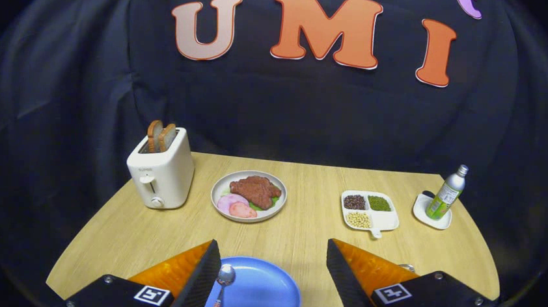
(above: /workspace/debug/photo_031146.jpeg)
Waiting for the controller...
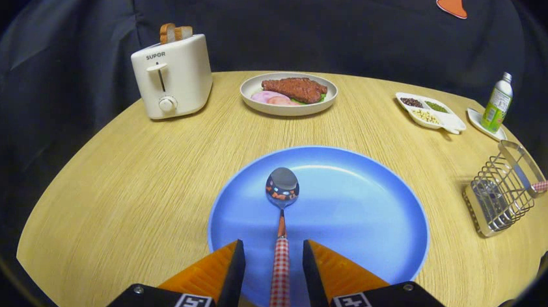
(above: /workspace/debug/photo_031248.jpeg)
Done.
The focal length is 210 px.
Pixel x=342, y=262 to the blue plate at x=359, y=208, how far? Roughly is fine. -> About 108 mm
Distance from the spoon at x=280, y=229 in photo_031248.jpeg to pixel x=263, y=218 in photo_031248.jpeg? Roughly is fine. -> About 32 mm
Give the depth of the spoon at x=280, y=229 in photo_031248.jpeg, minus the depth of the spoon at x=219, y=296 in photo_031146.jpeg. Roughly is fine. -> -113 mm
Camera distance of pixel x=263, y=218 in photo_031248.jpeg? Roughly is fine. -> About 196 mm
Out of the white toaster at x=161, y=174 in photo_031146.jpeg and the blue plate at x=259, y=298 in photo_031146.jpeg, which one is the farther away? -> The white toaster
